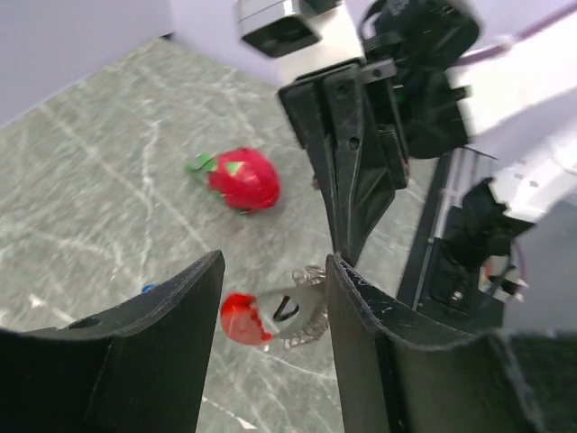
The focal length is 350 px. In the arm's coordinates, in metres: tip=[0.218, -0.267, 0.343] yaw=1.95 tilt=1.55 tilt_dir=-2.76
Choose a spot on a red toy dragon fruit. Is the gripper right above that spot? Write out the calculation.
Red toy dragon fruit: pixel (239, 173)
Where the gripper would land: (243, 408)
Offset right in the picture ≈ -0.036 m
Offset up in the picture ≈ 0.278 m
Picture right, in the arm's axes = (cos(yaw), sin(yaw)) = (cos(1.95), sin(1.95)) = (-0.370, 0.929)
Picture up, in the arm's axes = (-sin(yaw), cos(yaw)) = (-0.929, -0.370)
Move = offset right × picture right + offset up × picture up = -0.036 × (-0.370, 0.929) + 0.278 × (-0.929, -0.370) = (-0.245, -0.136) m
Goal = tip + move = (0.218, -0.267) + (-0.245, -0.136) = (-0.027, -0.403) m
Length of the move = √((-0.245)² + (-0.136)²) = 0.280 m
Lined up (within 0.02 m)? 0.280 ≥ 0.02, so no
